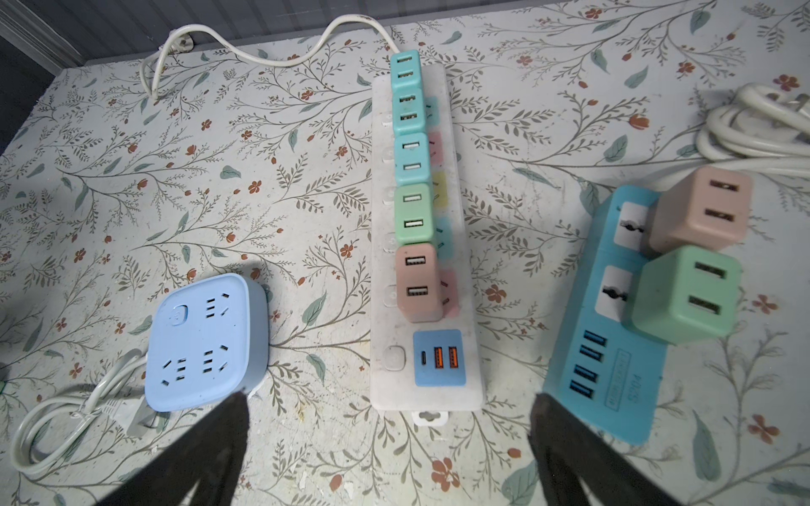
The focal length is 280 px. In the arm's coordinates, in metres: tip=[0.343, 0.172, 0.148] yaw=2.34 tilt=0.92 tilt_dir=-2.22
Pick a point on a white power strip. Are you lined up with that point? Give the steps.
White power strip: pixel (398, 394)
Where the gripper would land if lowered straight down: (420, 397)
Error right in the image ≈ -0.015 m
Error up in the image ≈ 0.002 m
Image right, in the arm's axes = (cos(yaw), sin(yaw)) = (cos(2.34), sin(2.34)) = (-0.696, 0.718)
Image up, in the arm's axes = (-sin(yaw), cos(yaw)) = (-0.718, -0.696)
Move = error right × image right + error up × image up = -0.015 × (-0.696, 0.718) + 0.002 × (-0.718, -0.696) = (0.009, -0.012) m
Goal = tip + move = (0.343, 0.172) + (0.009, -0.012) = (0.352, 0.160) m
Distance to move = √(0.009² + (-0.012)²) = 0.015 m
Lined up (within 0.02 m)? 0.015 < 0.02, so yes
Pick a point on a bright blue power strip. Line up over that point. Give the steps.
Bright blue power strip: pixel (606, 366)
Where the gripper would land if lowered straight down: (420, 397)
Error right in the image ≈ 0.116 m
Error up in the image ≈ 0.016 m
Image right, in the arm's axes = (cos(yaw), sin(yaw)) = (cos(2.34), sin(2.34)) = (-0.696, 0.718)
Image up, in the arm's axes = (-sin(yaw), cos(yaw)) = (-0.718, -0.696)
Move = error right × image right + error up × image up = 0.116 × (-0.696, 0.718) + 0.016 × (-0.718, -0.696) = (-0.092, 0.072) m
Goal = tip + move = (0.343, 0.172) + (-0.092, 0.072) = (0.251, 0.244) m
Distance to move = √((-0.092)² + 0.072²) = 0.117 m
Already lined up (within 0.02 m)? 0.117 ≥ 0.02, so no
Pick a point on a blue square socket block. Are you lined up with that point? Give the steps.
Blue square socket block: pixel (437, 345)
Where the gripper would land if lowered straight down: (420, 397)
Error right in the image ≈ 0.014 m
Error up in the image ≈ 0.031 m
Image right, in the arm's axes = (cos(yaw), sin(yaw)) = (cos(2.34), sin(2.34)) = (-0.696, 0.718)
Image up, in the arm's axes = (-sin(yaw), cos(yaw)) = (-0.718, -0.696)
Move = error right × image right + error up × image up = 0.014 × (-0.696, 0.718) + 0.031 × (-0.718, -0.696) = (-0.032, -0.012) m
Goal = tip + move = (0.343, 0.172) + (-0.032, -0.012) = (0.311, 0.160) m
Distance to move = √((-0.032)² + (-0.012)²) = 0.034 m
Lined up (within 0.02 m)? 0.034 ≥ 0.02, so no
